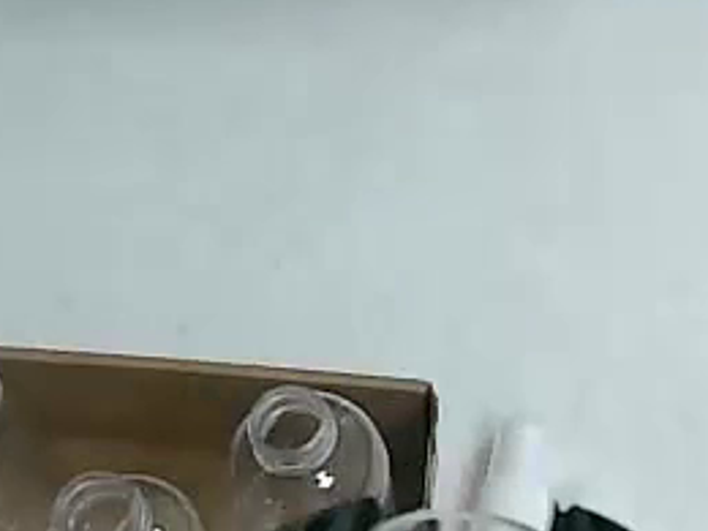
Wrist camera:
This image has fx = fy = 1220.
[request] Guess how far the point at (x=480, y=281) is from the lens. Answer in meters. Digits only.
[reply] 0.442
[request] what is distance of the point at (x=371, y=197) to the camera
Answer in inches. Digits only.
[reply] 18.5
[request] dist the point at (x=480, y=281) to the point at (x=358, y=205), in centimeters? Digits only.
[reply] 5.8
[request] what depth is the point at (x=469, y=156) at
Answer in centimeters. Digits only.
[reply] 47.5
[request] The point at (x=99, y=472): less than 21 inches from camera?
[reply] Yes
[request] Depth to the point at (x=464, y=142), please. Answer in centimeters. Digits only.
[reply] 47.9
